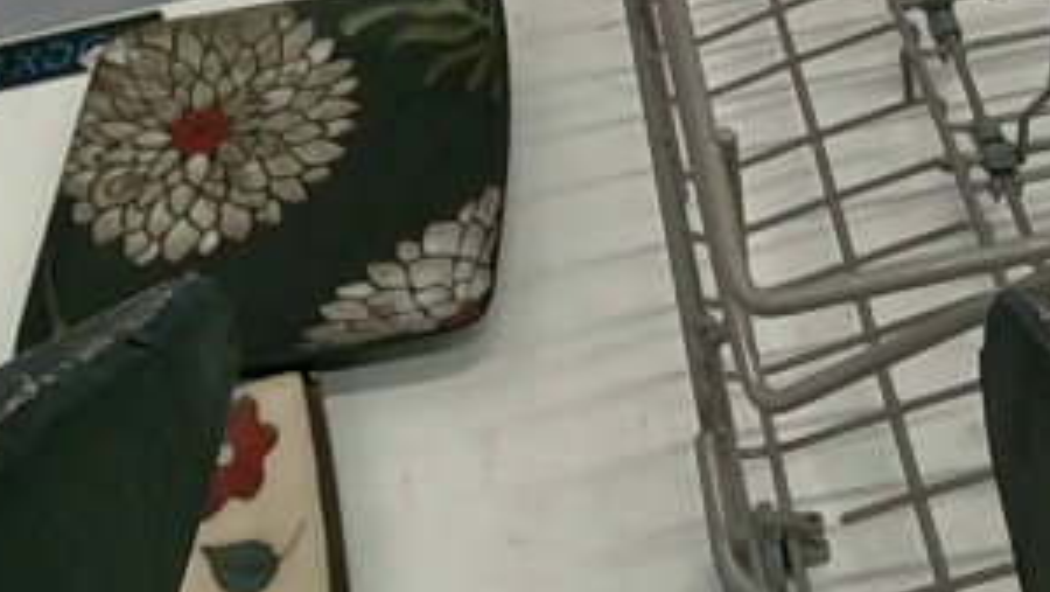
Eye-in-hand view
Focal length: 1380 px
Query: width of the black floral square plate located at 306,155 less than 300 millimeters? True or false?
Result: True
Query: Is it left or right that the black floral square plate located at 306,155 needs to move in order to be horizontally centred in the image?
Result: Right
